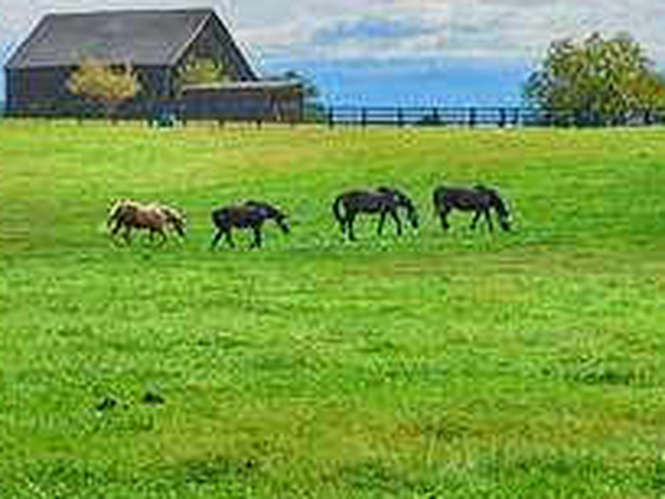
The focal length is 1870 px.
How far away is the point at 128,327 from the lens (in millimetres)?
27172

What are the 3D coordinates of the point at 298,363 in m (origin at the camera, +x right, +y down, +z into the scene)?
(-0.40, 1.36, 22.58)

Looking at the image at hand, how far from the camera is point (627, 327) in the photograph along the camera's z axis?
88.9ft

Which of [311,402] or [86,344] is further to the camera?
[86,344]

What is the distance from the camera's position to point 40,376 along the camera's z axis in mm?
21204

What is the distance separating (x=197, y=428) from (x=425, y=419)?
213cm

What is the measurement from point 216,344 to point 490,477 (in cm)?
1045

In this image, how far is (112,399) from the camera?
742 inches

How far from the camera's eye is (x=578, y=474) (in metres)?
14.8

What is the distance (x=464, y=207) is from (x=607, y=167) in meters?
15.9

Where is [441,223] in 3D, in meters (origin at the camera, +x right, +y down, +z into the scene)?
(3.33, -0.80, 56.88)

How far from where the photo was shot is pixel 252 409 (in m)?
18.5

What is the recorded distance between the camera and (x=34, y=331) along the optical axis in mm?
26782

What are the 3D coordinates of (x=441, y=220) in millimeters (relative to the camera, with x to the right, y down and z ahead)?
(3317, -890, 56625)

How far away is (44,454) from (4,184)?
2360 inches

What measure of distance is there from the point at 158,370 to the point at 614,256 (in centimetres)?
2506

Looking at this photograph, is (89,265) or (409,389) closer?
(409,389)

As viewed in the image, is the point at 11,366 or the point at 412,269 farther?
the point at 412,269

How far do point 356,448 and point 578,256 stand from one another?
30.6 meters

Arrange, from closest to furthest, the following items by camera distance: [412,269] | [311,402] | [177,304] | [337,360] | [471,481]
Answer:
[471,481] → [311,402] → [337,360] → [177,304] → [412,269]

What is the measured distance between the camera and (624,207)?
192 ft

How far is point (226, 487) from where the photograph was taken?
1444 cm

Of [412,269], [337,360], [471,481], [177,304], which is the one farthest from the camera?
[412,269]
